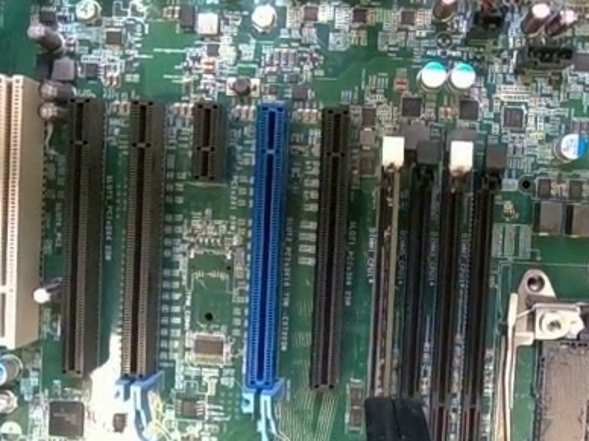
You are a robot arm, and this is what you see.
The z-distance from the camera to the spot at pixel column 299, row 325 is 19.9cm.
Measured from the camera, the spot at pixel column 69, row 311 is 19.7cm away.
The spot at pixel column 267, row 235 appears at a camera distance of 19.4cm.
